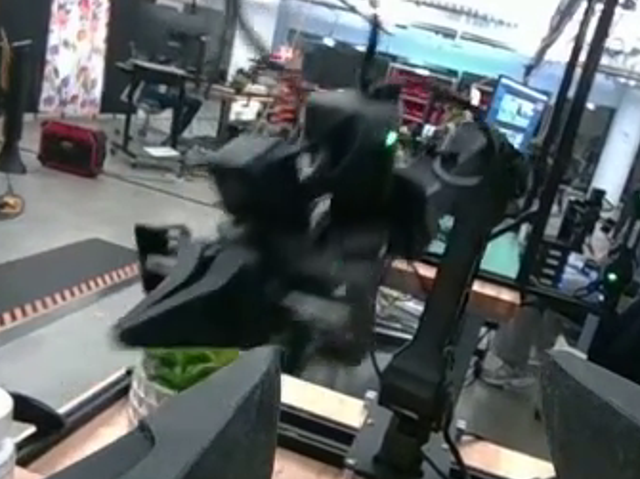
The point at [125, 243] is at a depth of 12.9 feet.
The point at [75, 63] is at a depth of 17.7 feet.
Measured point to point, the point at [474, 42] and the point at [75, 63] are 10.9 feet apart.
